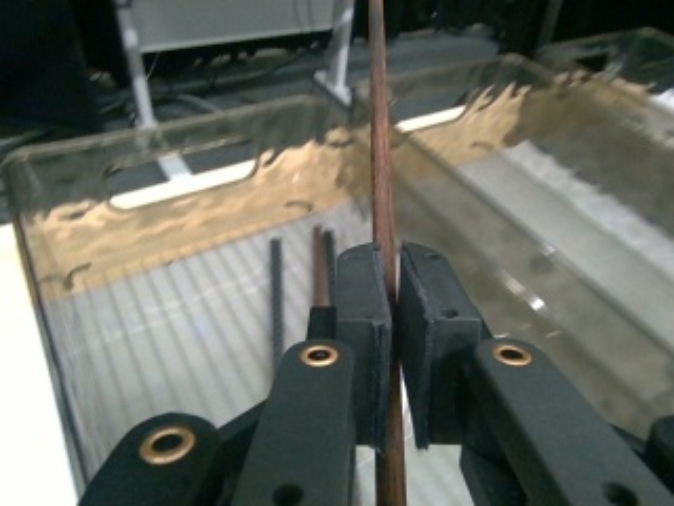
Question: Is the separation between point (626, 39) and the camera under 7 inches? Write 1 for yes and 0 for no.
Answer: 0

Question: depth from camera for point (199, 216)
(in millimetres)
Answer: 270

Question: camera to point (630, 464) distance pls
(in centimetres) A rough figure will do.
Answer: 5

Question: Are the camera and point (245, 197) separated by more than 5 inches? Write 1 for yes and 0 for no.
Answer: 1

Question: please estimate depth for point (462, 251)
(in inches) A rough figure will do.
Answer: 8

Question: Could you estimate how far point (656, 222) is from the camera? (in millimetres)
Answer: 297

